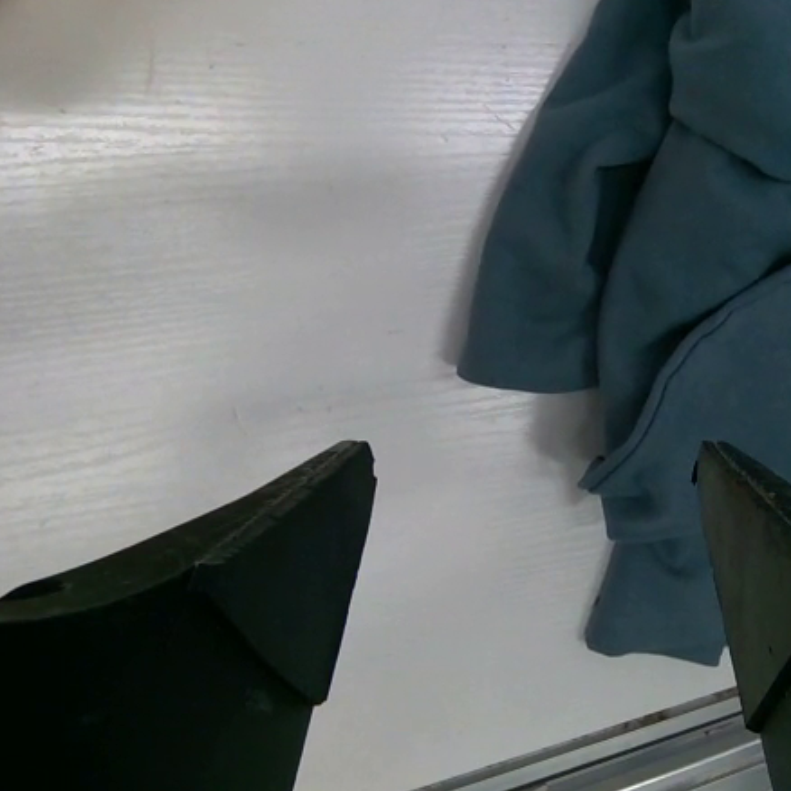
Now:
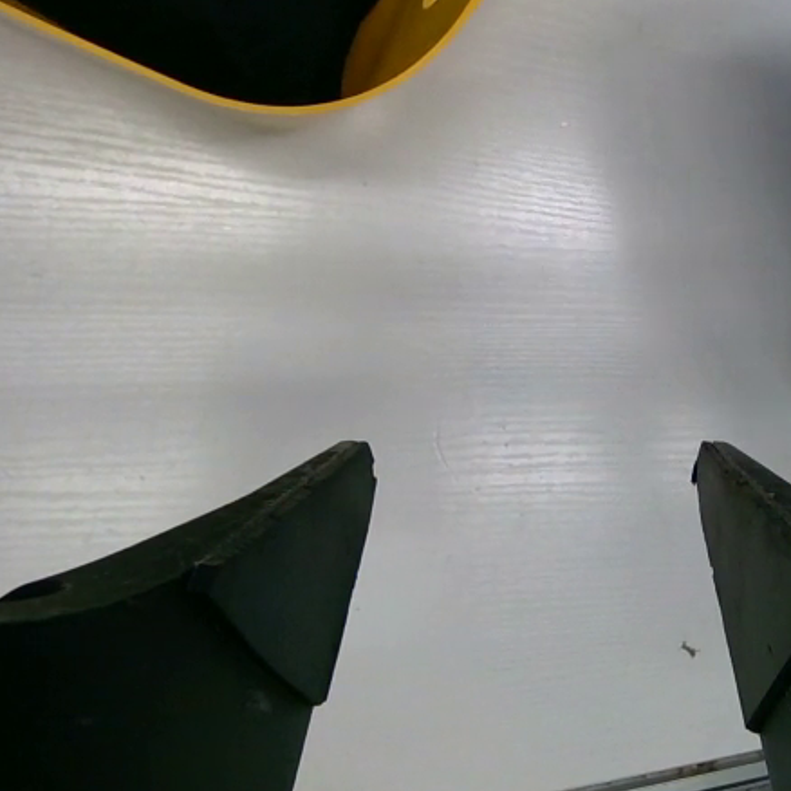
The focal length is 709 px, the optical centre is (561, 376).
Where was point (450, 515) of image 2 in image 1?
hidden
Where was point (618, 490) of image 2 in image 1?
[484, 442]
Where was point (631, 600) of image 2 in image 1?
[523, 562]
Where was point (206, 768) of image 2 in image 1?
on the gripper
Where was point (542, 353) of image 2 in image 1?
[353, 293]
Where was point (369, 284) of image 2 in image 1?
[102, 238]
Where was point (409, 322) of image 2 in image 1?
[167, 279]
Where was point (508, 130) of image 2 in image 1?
[246, 14]
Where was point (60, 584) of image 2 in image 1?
on the gripper
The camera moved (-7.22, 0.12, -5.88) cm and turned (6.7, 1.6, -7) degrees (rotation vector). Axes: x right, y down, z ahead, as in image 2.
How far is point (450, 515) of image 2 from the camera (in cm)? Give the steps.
Same point in image 1: hidden, so can't triangulate
Depth ≈ 31.6 cm
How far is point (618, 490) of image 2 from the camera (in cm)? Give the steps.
Same point in image 1: (484, 442)
Lens distortion: small
Without the rotation = (484, 442) rotated by (-6.7, -1.6, 7) degrees = (450, 516)
Disparity in x = 450 − 618 = -168 px
Pixels from centre = 450 − 561 = -111 px
Depth = (focal length × move right − pixels from centre × move ahead) / disparity = (709 × (-7.22) − (-111) × (-5.88)) / (-168) = (-5118.98 − 652.68) / (-168) = -5771.66 / (-168) = 34.4 cm
